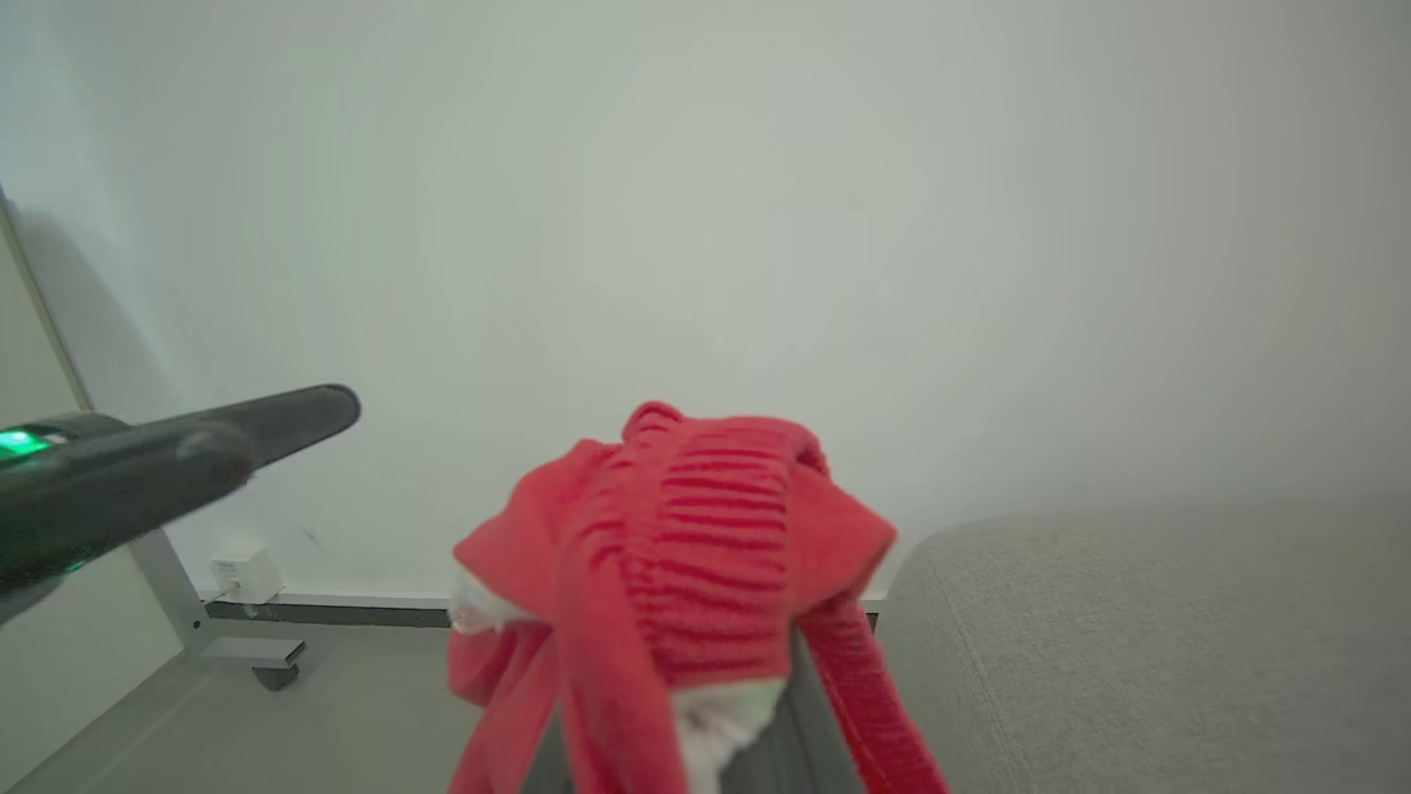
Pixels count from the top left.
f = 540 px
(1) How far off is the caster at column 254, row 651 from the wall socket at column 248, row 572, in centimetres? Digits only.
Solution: 15
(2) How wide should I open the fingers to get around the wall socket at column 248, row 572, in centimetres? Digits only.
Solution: 10
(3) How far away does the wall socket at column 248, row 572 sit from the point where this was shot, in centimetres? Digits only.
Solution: 88
